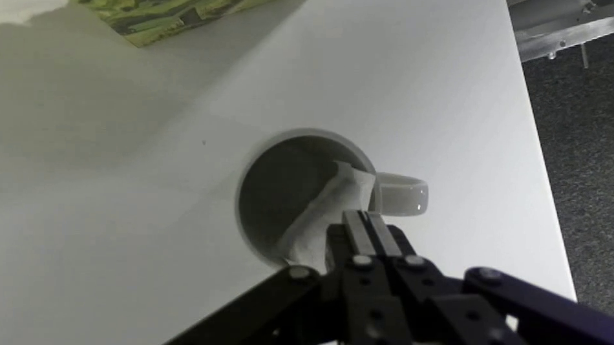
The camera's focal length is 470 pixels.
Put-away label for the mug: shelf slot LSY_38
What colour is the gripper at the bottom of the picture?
Black
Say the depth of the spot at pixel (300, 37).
31.3 centimetres
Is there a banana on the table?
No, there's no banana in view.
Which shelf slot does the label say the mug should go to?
The label says the mug should go to shelf slot LSY_38.
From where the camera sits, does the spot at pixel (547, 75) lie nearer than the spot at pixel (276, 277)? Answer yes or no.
No
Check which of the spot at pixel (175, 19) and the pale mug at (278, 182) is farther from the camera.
The pale mug at (278, 182)
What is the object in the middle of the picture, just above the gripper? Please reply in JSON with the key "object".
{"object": "mug"}
